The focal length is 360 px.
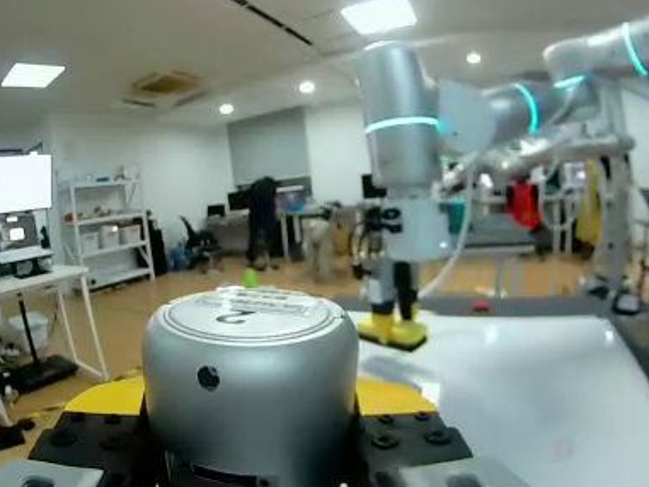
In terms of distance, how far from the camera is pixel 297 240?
577.6cm

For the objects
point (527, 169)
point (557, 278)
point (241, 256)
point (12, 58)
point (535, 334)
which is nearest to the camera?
point (535, 334)

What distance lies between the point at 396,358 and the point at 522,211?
4.067 m

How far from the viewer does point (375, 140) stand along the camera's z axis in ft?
1.454

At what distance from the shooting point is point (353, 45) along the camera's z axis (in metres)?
3.596

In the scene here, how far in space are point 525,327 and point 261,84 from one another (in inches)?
182.93

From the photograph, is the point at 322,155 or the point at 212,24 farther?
the point at 322,155

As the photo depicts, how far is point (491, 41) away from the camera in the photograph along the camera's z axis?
3.348 meters

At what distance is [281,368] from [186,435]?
1.07 inches

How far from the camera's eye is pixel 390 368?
519 mm

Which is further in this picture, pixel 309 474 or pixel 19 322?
pixel 19 322

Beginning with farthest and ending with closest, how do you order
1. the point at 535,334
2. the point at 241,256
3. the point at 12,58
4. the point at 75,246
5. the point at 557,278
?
the point at 241,256 > the point at 75,246 > the point at 557,278 > the point at 12,58 > the point at 535,334

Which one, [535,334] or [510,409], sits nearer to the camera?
[510,409]

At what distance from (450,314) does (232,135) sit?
235.53 inches

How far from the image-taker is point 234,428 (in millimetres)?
66

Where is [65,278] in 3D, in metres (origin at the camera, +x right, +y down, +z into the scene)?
(-1.379, 0.210, 1.581)

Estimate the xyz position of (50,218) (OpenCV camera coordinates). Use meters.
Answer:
(-3.752, -0.308, 3.937)

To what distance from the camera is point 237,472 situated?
0.218ft

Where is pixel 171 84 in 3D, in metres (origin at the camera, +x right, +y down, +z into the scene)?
(-1.847, -1.995, 3.880)

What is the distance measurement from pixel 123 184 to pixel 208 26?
308.1cm

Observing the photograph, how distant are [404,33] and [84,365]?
13.695 ft

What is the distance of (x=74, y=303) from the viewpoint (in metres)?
3.444

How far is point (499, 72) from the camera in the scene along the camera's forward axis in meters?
4.366
